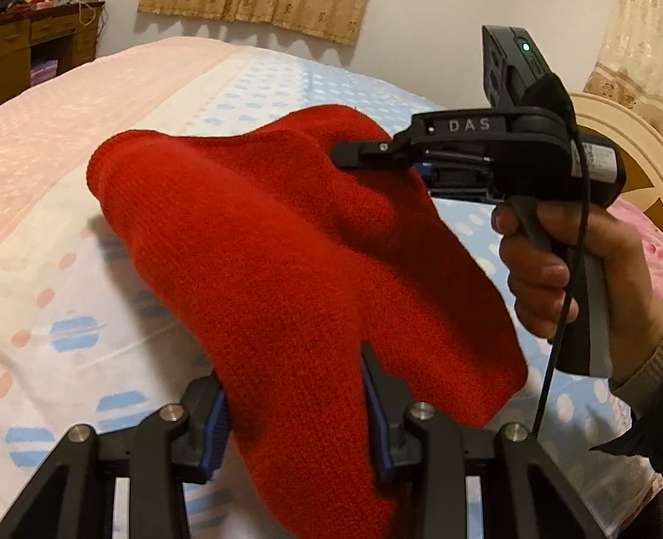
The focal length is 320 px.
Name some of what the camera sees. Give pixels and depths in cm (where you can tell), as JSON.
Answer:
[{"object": "red knitted garment", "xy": [285, 268], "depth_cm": 10.4}, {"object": "headboard", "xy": [643, 184]}, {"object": "wooden desk", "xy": [11, 47]}]

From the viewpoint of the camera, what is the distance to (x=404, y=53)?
189.0cm

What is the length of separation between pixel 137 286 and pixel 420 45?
8.033ft

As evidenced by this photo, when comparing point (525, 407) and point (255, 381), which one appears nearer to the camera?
point (255, 381)

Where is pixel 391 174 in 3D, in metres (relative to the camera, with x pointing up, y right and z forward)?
(0.055, 0.035, 0.180)

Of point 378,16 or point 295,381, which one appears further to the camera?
point 378,16

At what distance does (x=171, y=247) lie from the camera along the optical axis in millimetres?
107

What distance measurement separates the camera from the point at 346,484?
0.246 feet

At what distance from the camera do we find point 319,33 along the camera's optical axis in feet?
5.580

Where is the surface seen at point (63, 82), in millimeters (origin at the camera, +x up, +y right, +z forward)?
(364, -497, 373)

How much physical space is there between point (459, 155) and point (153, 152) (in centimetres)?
15.1

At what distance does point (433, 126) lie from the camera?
0.135 metres

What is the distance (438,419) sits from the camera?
0.075m

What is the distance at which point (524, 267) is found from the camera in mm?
149

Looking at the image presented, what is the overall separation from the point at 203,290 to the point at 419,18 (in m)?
2.480

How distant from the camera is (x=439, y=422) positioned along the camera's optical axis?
0.073 meters

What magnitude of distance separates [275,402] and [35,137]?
403 mm
